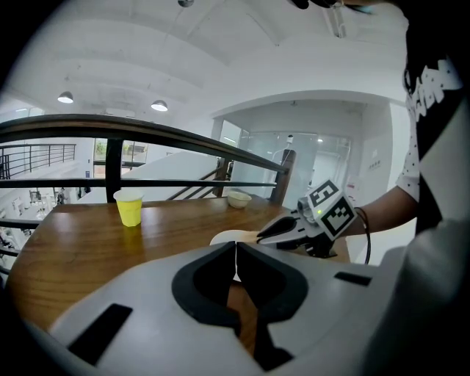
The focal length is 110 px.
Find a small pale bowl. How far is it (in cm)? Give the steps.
Location: (239, 198)
Edges: (227, 197), (248, 202)
Size in pixels = √((248 − 227)² + (202 − 197)²) = 22 px
Physical size ≈ 9.8 cm
Distance = focal length × physical size / size in pixels = 110 × 9.8 / 22 = 49.0 cm
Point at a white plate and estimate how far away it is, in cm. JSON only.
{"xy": [229, 237], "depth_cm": 26.3}
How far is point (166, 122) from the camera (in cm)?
427.0
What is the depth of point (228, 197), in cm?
49.3
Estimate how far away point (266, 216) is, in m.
0.467
